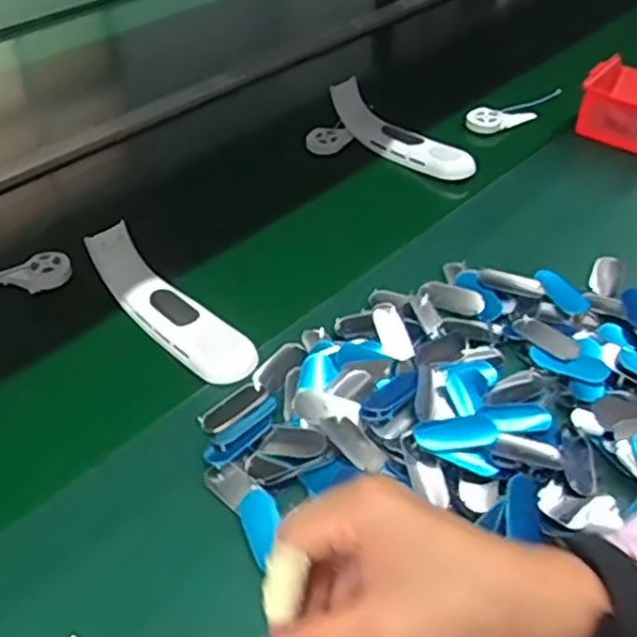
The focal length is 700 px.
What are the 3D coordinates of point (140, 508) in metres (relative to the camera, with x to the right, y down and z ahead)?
(-0.124, 0.130, 0.493)

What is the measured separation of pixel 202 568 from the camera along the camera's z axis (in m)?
0.46

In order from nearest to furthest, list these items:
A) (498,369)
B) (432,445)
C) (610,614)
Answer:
(610,614) < (432,445) < (498,369)

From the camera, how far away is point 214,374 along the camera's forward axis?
0.57 m

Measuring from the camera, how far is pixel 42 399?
581 mm

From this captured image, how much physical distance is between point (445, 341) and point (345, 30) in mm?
744

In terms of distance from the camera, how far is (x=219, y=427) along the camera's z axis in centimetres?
53.4

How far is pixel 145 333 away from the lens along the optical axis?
0.61 metres

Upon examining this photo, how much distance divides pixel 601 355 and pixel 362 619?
352 mm

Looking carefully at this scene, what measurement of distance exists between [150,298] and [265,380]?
139 mm

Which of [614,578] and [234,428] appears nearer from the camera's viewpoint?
[614,578]

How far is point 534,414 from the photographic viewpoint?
0.54 m

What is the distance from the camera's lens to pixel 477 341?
589 mm

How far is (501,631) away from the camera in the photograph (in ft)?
0.97

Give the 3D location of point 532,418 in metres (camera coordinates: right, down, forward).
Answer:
(0.156, 0.072, 0.532)

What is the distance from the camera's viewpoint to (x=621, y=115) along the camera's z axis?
0.78 metres

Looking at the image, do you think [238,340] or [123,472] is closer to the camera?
[123,472]

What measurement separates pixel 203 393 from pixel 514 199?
1.367 feet

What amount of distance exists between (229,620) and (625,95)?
0.66 m

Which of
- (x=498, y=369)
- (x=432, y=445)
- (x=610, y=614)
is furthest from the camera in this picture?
(x=498, y=369)

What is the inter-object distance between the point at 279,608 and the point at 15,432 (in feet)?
1.11

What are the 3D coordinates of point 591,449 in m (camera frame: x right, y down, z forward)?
(0.194, 0.092, 0.521)

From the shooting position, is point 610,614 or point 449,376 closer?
point 610,614
